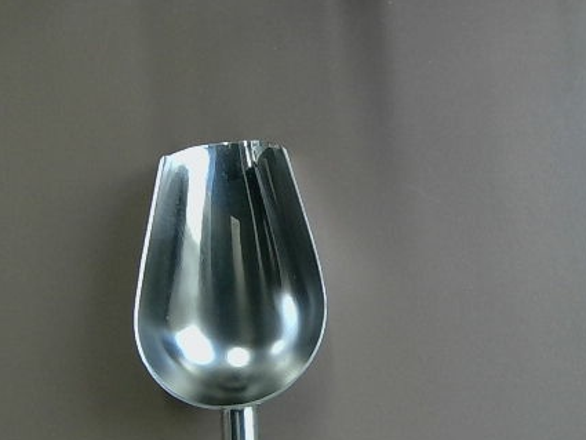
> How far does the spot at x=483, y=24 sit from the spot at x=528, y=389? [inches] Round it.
Approximately 8 inches.
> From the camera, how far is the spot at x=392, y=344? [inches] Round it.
Approximately 14 inches.
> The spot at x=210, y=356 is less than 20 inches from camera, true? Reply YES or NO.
YES.
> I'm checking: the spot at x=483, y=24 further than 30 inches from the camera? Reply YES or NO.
NO.
